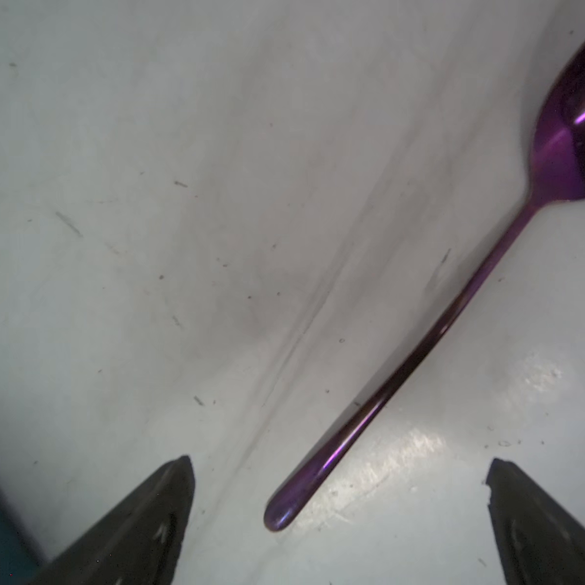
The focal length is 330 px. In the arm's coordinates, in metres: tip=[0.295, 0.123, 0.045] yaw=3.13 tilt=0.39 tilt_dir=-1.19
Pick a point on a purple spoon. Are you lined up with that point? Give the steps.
Purple spoon: pixel (441, 330)
Where the gripper would land: (353, 425)
Error right in the picture ≈ 0.031 m
Error up in the picture ≈ 0.036 m
Picture right, in the arm's axes = (cos(yaw), sin(yaw)) = (cos(3.13), sin(3.13)) = (-1.000, 0.012)
Picture up, in the arm's axes = (-sin(yaw), cos(yaw)) = (-0.012, -1.000)
Move = error right × picture right + error up × picture up = 0.031 × (-1.000, 0.012) + 0.036 × (-0.012, -1.000) = (-0.031, -0.036) m
Target = tip + move = (0.295, 0.123) + (-0.031, -0.036) = (0.264, 0.087) m
Length of the move = √((-0.031)² + (-0.036)²) = 0.048 m
Lined up (within 0.02 m)? 0.048 ≥ 0.02, so no
